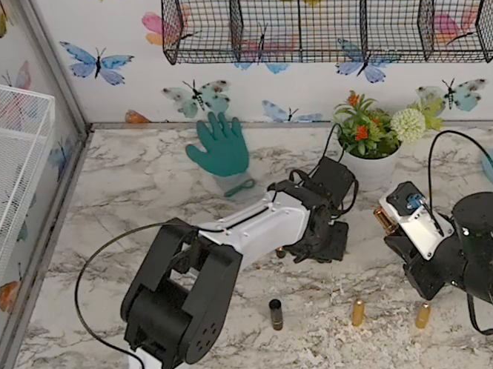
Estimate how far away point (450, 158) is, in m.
1.18
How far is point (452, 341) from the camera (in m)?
0.92
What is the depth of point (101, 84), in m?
1.18
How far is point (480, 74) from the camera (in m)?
1.18
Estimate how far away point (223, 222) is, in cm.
63.4
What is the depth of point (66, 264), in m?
1.01
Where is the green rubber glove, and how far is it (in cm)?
(225, 157), 118.4 cm
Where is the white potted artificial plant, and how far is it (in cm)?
(357, 120), 100.7 cm
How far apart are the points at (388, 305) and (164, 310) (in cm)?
49.2
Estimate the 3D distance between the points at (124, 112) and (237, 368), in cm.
65.3
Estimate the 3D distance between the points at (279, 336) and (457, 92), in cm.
64.3
